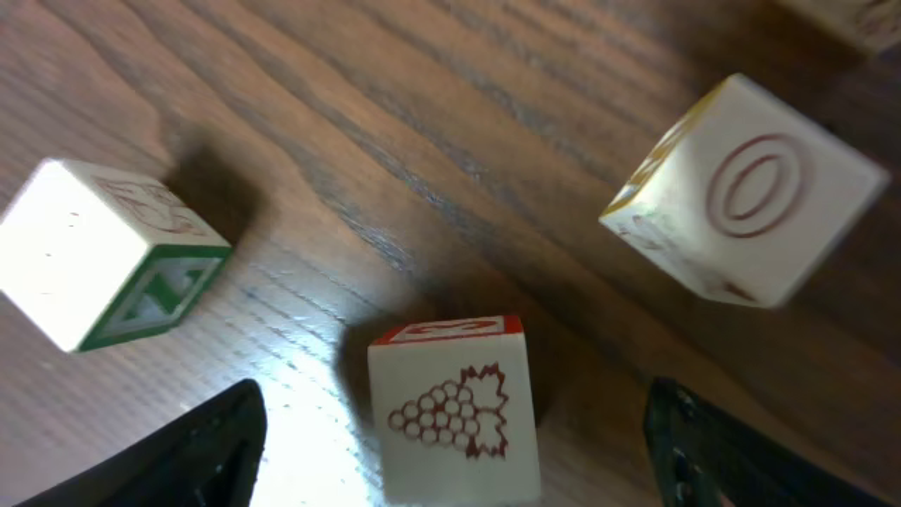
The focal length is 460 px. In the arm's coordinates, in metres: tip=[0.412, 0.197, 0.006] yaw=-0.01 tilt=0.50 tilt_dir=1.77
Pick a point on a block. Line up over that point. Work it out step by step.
Block: pixel (114, 255)
Where the gripper would land: (445, 419)
Gap right in the image ≈ -0.067 m
Gap up in the image ≈ 0.033 m
Image right, in the arm's axes = (cos(yaw), sin(yaw)) = (cos(-0.01), sin(-0.01)) = (1.000, -0.010)
Image up, in the arm's axes = (-sin(yaw), cos(yaw)) = (0.010, 1.000)
Move = gap right × image right + gap up × image up = -0.067 × (1.000, -0.010) + 0.033 × (0.010, 1.000) = (-0.067, 0.034) m
Target = tip + move = (0.412, 0.197) + (-0.067, 0.034) = (0.345, 0.231) m
Distance to move = √((-0.067)² + 0.034²) = 0.075 m
Lined up before moving (within 0.02 m)? 0.075 ≥ 0.02, so no
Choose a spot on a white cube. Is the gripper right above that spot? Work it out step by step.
White cube: pixel (746, 195)
Where the gripper would land: (445, 419)
Gap right in the image ≈ 0.054 m
Gap up in the image ≈ 0.044 m
Image right, in the arm's axes = (cos(yaw), sin(yaw)) = (cos(-0.01), sin(-0.01)) = (1.000, -0.010)
Image up, in the arm's axes = (-sin(yaw), cos(yaw)) = (0.010, 1.000)
Move = gap right × image right + gap up × image up = 0.054 × (1.000, -0.010) + 0.044 × (0.010, 1.000) = (0.054, 0.043) m
Target = tip + move = (0.412, 0.197) + (0.054, 0.043) = (0.466, 0.240) m
Distance to move = √(0.054² + 0.043²) = 0.069 m
Lined up (within 0.02 m)? 0.069 ≥ 0.02, so no
